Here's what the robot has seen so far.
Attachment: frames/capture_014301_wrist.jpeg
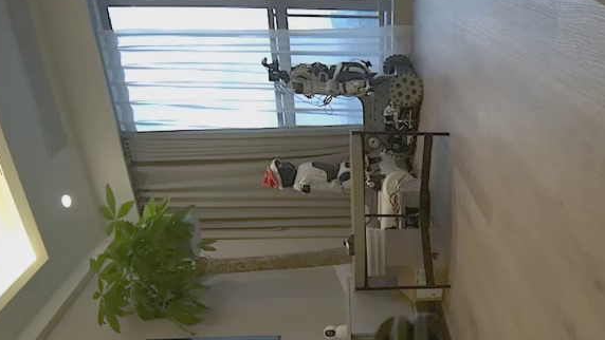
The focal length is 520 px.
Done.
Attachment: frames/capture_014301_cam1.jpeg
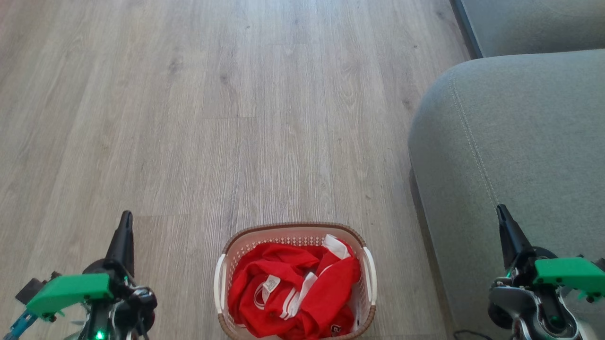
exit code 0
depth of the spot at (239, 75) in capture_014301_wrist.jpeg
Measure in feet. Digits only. 13.3
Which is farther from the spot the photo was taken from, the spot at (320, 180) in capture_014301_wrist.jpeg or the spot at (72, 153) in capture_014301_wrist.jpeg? spot at (72, 153) in capture_014301_wrist.jpeg
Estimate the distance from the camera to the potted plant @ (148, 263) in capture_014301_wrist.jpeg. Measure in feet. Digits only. 12.2
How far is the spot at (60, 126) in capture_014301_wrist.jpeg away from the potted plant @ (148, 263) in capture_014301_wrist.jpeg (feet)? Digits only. 3.9
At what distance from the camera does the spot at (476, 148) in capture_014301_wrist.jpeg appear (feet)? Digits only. 6.4
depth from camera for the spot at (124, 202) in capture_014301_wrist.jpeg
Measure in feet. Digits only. 14.2
